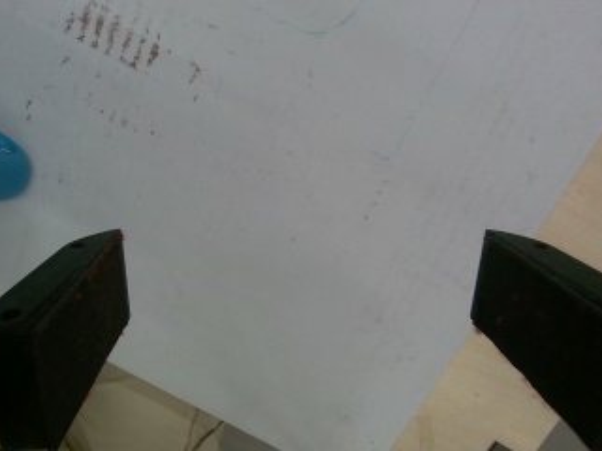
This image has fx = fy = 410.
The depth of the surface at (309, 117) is 0.309 m.
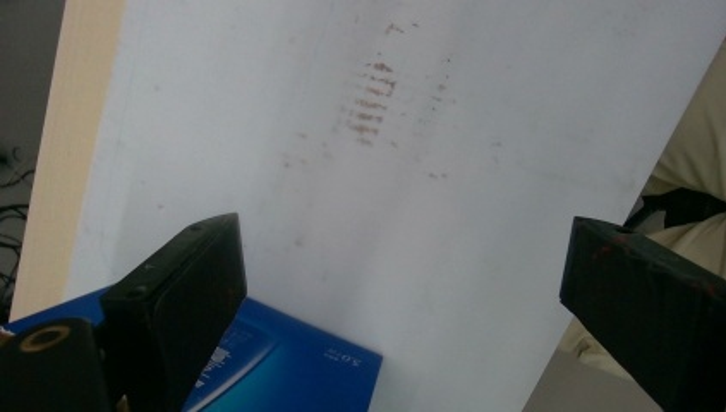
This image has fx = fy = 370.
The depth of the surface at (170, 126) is 0.374 m.
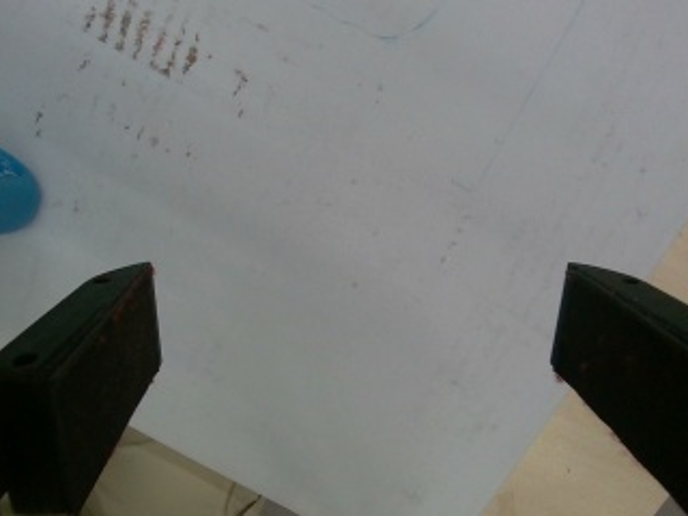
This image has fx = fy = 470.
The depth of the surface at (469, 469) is 0.335 m.
